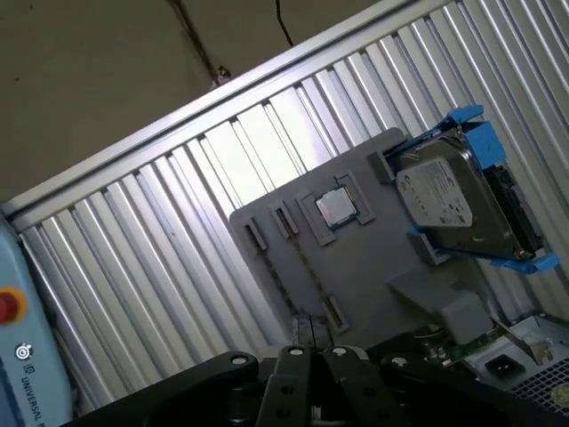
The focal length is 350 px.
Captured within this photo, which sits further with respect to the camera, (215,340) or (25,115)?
(25,115)

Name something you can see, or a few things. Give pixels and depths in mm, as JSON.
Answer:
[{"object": "small square silver processor chip", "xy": [335, 206], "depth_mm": 359}, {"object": "flat grey plastic holder tray", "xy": [356, 268], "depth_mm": 371}, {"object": "slatted aluminium table", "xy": [160, 268], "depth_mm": 377}, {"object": "ram", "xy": [301, 277], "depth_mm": 370}]

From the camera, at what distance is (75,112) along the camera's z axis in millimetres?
1061

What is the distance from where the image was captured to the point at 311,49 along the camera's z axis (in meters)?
0.372

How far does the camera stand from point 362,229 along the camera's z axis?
0.371 metres

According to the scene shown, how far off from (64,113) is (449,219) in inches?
45.77

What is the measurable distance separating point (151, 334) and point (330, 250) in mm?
213

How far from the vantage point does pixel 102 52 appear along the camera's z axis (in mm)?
1059

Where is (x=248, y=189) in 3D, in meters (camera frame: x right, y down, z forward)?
(-0.039, -0.030, 0.376)

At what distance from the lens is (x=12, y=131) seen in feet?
3.473

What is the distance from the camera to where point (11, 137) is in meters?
1.059

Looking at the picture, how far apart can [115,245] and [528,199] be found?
0.454m

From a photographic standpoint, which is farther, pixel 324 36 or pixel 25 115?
pixel 25 115

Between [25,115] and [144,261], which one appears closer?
[144,261]

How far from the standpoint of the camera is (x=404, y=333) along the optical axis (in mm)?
343

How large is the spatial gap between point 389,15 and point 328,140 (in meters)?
0.152

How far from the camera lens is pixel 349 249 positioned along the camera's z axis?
14.61 inches

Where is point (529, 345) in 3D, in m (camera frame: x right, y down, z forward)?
(0.182, 0.095, 0.259)
